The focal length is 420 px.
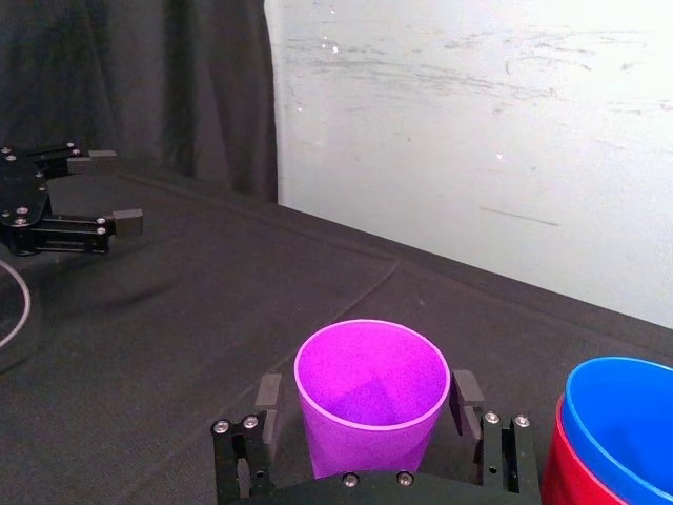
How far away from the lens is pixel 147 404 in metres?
0.253

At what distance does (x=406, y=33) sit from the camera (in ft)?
2.143

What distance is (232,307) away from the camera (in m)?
0.345

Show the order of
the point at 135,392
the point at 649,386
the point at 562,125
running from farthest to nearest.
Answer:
the point at 562,125 → the point at 135,392 → the point at 649,386

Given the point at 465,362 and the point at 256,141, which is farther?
the point at 256,141

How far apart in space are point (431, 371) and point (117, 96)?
0.736m

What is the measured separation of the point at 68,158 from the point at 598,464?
14.53 inches

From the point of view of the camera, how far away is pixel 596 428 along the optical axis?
0.177 meters

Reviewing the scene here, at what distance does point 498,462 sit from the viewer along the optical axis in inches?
5.47

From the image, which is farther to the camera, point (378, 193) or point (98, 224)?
point (378, 193)

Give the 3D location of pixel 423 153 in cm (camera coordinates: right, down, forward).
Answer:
(14.1, -18.2, 71.0)

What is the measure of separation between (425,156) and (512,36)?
0.702 ft

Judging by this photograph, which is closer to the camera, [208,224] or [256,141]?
[208,224]

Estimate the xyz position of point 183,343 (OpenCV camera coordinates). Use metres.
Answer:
(-0.115, 0.062, 0.303)

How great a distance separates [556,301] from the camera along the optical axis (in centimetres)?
36.5

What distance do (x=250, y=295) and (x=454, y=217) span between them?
1.522 feet

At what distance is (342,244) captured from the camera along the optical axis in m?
0.452

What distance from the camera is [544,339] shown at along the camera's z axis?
32.0cm

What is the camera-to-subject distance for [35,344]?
297 millimetres

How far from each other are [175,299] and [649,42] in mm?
607

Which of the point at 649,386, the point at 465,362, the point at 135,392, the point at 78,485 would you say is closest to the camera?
the point at 649,386

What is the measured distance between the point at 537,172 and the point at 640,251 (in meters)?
0.179

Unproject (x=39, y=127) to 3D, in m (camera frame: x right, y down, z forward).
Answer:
(-0.464, -0.202, 0.631)
